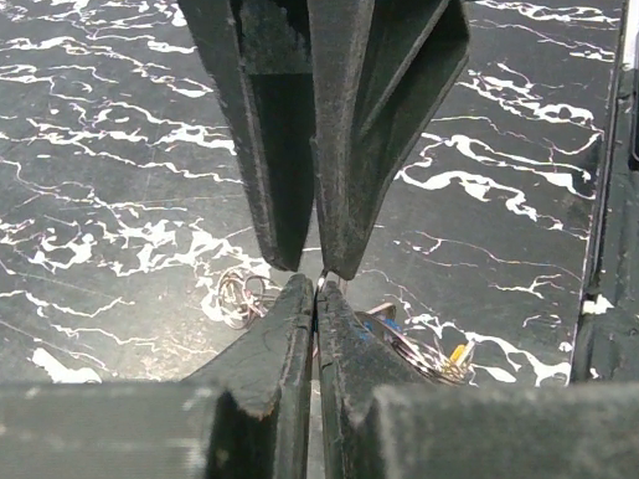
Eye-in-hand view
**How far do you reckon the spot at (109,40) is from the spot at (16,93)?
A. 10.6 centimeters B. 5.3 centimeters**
A

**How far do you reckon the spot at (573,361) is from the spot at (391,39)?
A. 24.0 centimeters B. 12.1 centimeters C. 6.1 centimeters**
A

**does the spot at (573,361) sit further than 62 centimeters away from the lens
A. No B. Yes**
A

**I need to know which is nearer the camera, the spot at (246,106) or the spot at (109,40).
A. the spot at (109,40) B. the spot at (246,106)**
B

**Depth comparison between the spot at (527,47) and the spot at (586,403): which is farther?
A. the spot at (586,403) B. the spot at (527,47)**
B

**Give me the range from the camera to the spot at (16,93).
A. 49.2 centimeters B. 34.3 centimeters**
A

